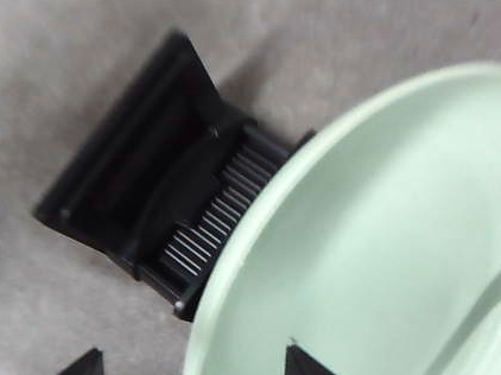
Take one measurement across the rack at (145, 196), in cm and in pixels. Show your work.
Real size ≈ 11.0 cm
Edges: (114, 262), (226, 101)
Size in the image = √((226 - 114)² + (262 - 101)²) = 196 px
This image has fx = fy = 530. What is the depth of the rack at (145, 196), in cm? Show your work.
Distance = focal length × real size / size in the image = 530 × 11.0 / 196 = 29.7 cm
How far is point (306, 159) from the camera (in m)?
0.147
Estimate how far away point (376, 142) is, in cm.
17.7
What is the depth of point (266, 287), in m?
0.180
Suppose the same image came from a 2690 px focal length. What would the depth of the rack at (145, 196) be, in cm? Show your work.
Distance = focal length × real size / size in the image = 2690 × 11.0 / 196 = 151.0 cm
